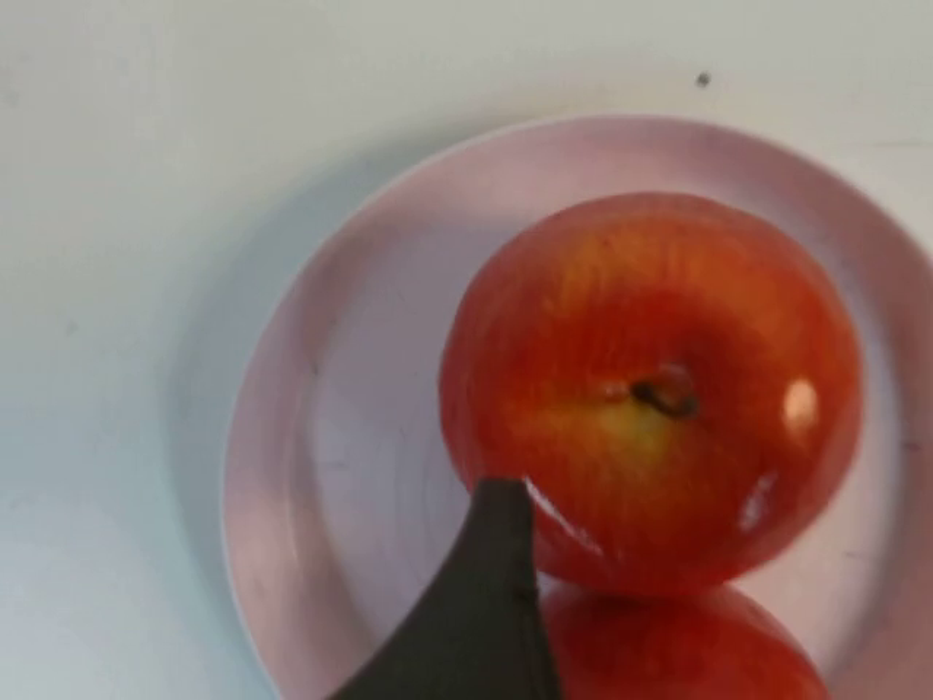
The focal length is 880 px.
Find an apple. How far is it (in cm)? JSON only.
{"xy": [652, 360], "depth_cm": 14.9}
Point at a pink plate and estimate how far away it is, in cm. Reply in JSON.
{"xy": [344, 502], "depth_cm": 23.6}
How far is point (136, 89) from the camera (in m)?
0.228
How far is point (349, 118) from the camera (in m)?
0.222
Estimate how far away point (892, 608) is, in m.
0.218
